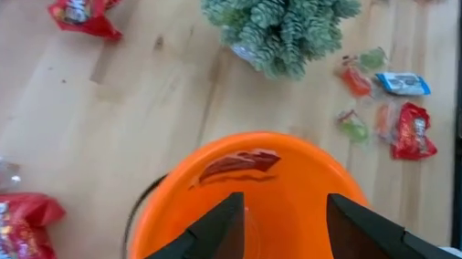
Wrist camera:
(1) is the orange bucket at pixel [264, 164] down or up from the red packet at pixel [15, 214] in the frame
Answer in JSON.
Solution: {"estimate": "up"}
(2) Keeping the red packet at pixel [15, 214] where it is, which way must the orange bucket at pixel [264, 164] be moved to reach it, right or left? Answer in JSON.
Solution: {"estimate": "left"}
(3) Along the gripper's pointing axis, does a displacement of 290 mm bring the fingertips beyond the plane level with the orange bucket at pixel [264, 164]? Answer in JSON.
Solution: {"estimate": true}
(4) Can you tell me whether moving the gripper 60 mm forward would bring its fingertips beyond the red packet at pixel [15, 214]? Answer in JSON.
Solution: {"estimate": false}
